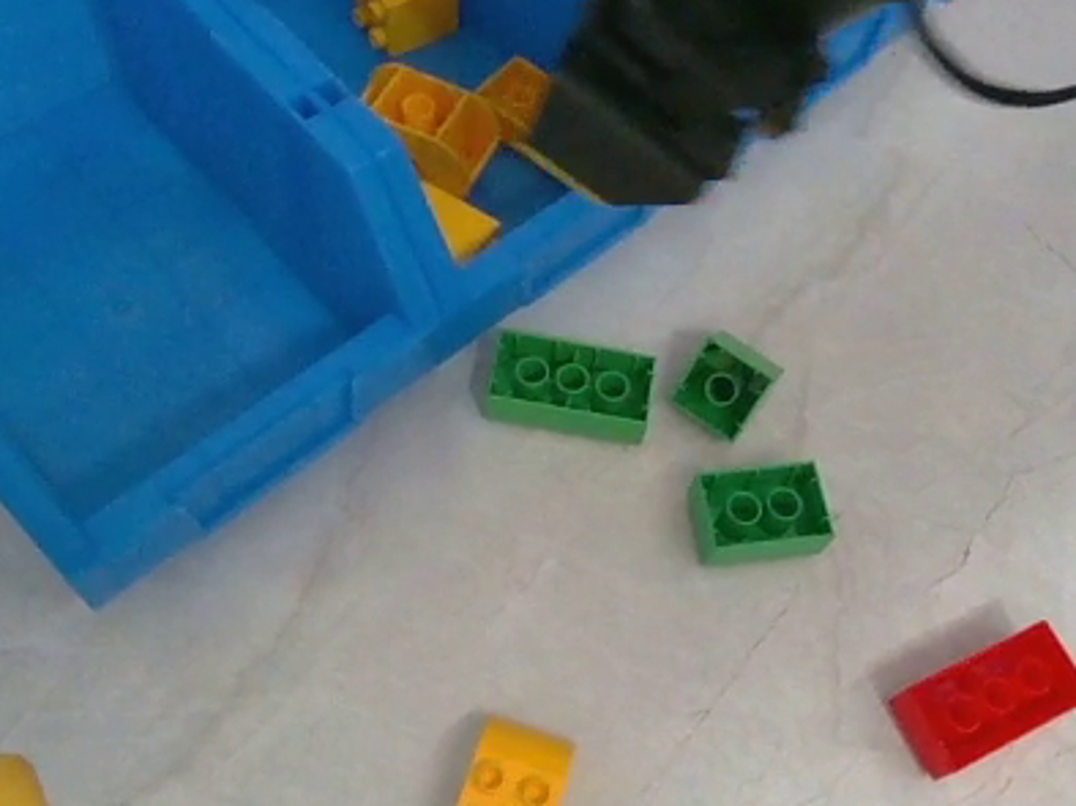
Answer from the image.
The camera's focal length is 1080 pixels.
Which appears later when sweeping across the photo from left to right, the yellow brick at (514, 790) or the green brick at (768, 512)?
the green brick
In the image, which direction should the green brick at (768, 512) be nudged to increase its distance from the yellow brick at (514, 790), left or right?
right
